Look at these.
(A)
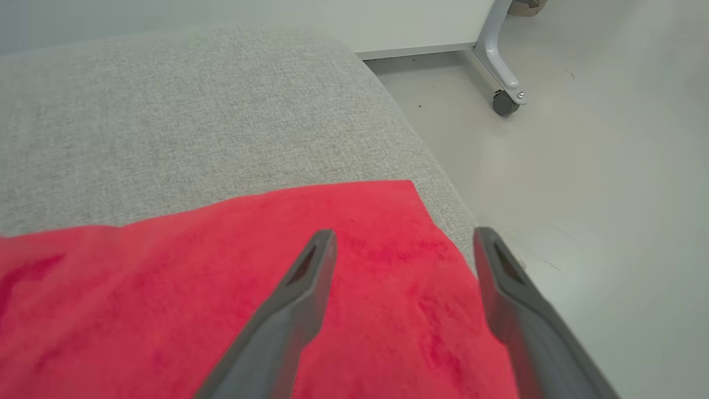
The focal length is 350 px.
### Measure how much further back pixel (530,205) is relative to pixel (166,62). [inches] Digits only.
13.9

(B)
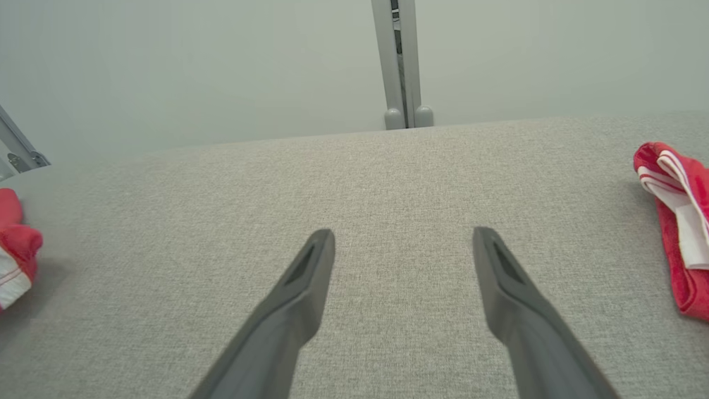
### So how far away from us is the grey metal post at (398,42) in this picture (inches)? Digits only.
28.2

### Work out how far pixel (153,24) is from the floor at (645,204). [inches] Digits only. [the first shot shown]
37.5

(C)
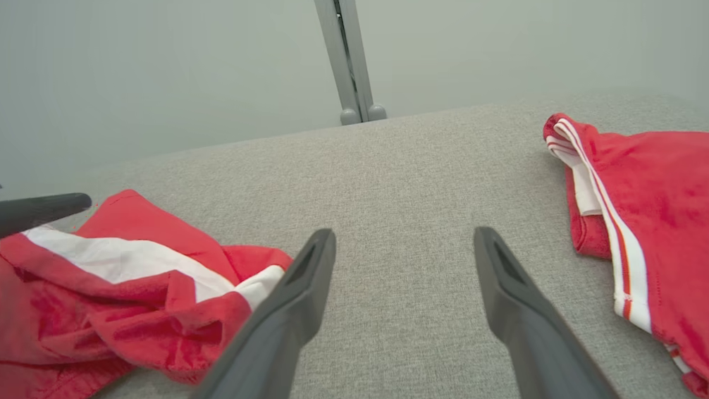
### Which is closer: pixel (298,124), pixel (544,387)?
pixel (544,387)

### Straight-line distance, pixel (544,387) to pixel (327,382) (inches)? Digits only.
6.3

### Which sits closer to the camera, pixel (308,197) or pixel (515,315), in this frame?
pixel (515,315)

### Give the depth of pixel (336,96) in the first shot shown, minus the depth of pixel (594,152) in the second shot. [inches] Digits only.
-1.9

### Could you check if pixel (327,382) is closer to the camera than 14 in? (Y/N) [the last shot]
Y

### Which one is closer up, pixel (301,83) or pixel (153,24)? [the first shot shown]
pixel (301,83)

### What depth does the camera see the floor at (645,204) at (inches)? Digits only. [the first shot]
24.7

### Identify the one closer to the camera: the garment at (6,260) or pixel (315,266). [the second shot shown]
pixel (315,266)

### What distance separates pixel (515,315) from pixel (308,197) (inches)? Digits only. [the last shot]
10.5

